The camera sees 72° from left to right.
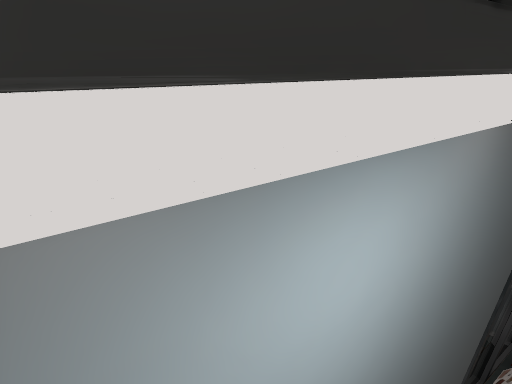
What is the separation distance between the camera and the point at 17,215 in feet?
0.224

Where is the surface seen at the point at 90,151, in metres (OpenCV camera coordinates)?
(-0.033, -0.008, 0.071)

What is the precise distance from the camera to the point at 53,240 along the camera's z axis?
20.8cm

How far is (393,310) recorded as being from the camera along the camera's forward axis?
593mm

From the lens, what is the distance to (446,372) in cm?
105.4

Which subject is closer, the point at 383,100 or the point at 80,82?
the point at 80,82

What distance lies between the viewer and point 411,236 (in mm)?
525

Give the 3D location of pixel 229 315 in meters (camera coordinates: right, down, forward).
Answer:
(-0.025, 0.116, 0.334)

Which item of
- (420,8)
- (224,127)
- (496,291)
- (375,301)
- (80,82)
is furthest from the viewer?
(496,291)

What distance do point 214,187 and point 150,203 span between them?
0.060 feet

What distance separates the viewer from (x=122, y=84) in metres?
0.069

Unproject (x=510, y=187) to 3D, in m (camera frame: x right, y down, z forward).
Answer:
(0.535, -0.009, 0.745)

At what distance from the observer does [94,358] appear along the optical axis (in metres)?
0.257

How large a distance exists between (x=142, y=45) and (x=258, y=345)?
371 millimetres

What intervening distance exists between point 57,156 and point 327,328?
1.514 feet

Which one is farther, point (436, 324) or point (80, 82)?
point (436, 324)

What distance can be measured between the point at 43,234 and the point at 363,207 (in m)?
0.374

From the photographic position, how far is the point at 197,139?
0.281ft

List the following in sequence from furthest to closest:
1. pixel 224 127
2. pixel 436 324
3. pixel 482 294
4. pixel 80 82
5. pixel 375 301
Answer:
1. pixel 482 294
2. pixel 436 324
3. pixel 375 301
4. pixel 224 127
5. pixel 80 82

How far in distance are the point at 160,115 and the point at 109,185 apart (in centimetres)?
1.9

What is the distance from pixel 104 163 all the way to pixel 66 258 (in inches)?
6.79

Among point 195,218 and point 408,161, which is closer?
point 195,218

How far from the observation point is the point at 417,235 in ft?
1.761
